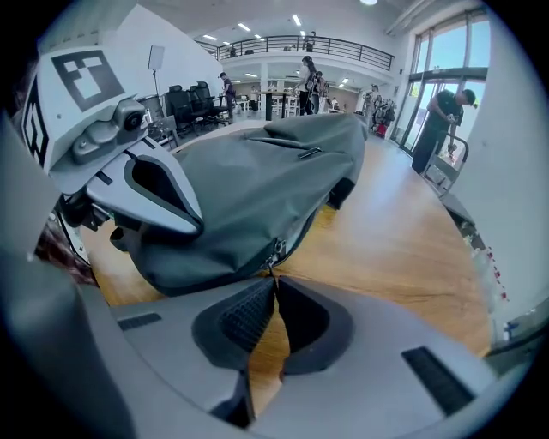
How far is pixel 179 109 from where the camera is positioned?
1717 millimetres

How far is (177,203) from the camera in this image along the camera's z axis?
10.9 centimetres

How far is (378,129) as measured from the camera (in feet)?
11.54
